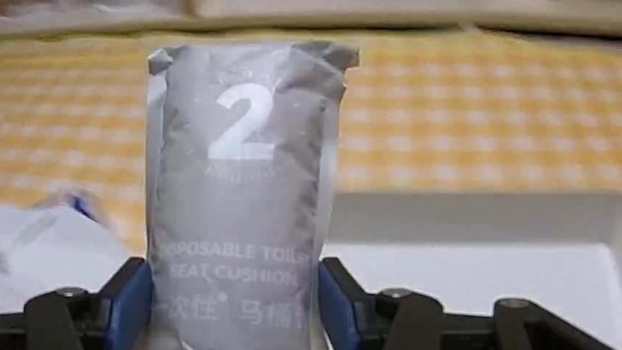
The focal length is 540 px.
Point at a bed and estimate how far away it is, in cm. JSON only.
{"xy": [481, 96], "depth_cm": 50.2}
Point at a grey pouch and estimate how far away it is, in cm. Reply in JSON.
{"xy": [245, 213], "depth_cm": 13.0}
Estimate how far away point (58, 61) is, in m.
0.690
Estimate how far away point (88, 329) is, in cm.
9.5
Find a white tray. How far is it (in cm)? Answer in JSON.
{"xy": [620, 249], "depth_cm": 31.6}
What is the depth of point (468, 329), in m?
0.085
